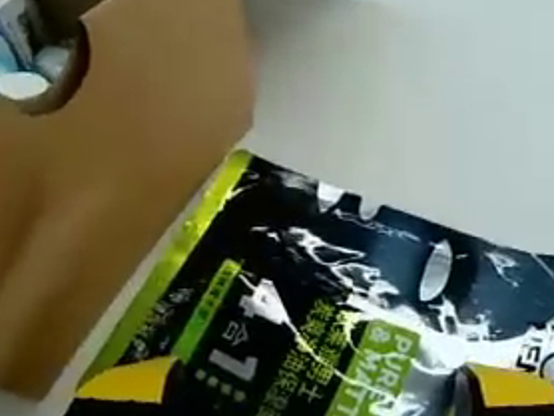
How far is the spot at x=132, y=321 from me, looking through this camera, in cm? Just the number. 14.1
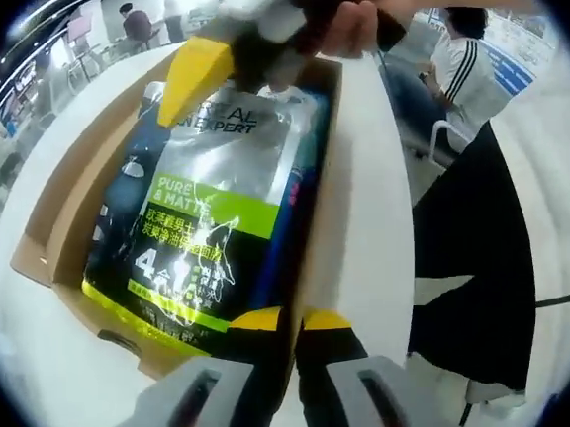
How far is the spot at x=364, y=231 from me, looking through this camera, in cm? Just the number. 19.1
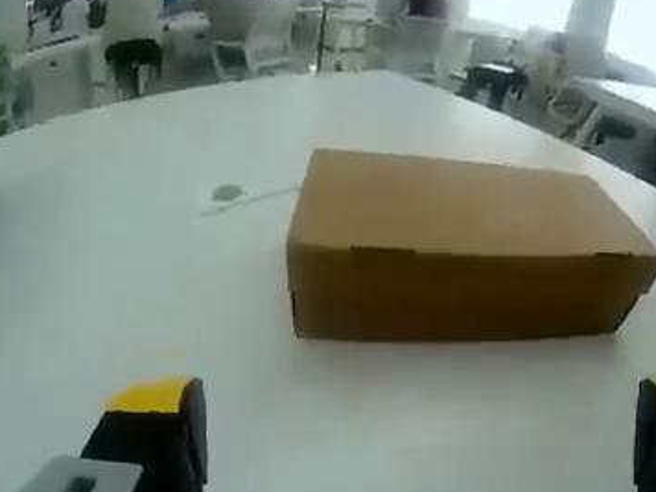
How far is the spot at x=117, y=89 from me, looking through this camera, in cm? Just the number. 238.4
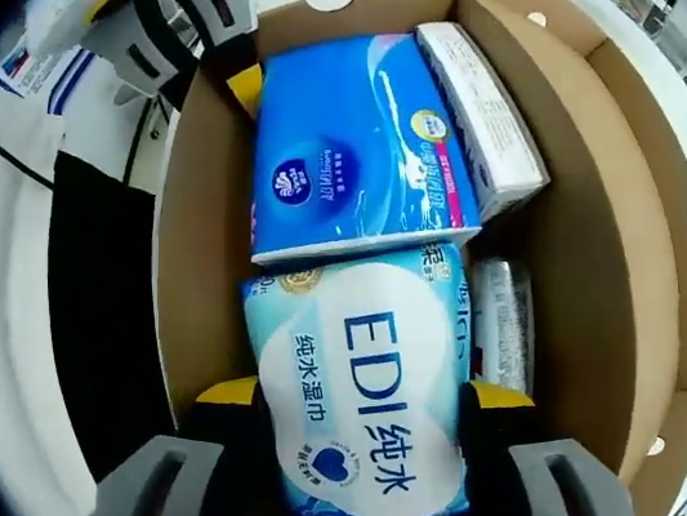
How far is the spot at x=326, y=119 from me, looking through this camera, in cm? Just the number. 10.9
